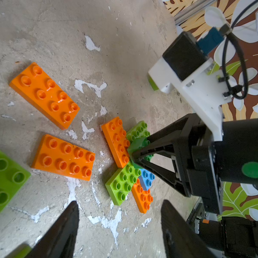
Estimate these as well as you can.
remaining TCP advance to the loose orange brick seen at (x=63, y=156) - 5.9 cm.
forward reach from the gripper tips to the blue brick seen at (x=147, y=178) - 12.1 cm.
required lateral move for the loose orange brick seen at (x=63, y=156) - Left.
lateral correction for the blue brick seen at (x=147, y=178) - Right.
